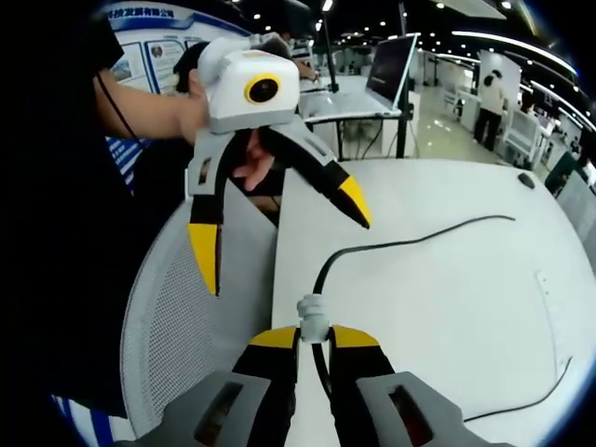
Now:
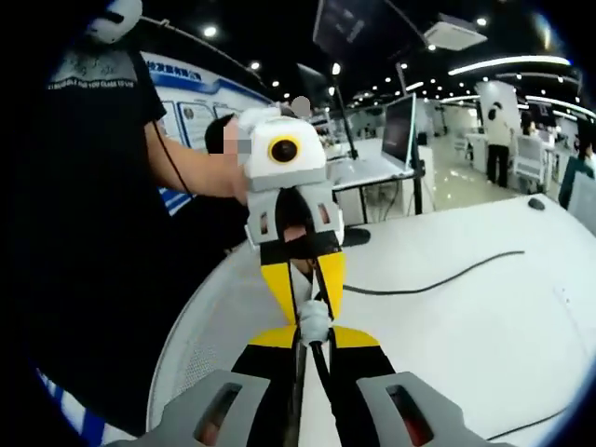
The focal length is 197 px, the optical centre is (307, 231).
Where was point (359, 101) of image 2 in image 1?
[347, 39]
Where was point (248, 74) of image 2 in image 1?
[227, 6]
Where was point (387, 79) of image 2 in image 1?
[382, 23]
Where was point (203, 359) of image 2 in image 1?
[163, 330]
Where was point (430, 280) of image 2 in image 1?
[409, 235]
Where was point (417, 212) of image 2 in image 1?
[398, 155]
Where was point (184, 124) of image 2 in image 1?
[152, 62]
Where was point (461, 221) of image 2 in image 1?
[446, 174]
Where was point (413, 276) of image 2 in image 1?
[391, 226]
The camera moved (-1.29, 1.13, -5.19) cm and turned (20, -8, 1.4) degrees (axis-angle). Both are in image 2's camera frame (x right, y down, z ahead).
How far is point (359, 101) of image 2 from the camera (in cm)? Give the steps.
Same point in image 1: (347, 39)
Lens distortion: too large to triangulate
Depth ≈ 429.9 cm
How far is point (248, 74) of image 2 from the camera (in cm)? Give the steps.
Same point in image 1: (227, 6)
Lens distortion: too large to triangulate
Depth ≈ 244.1 cm
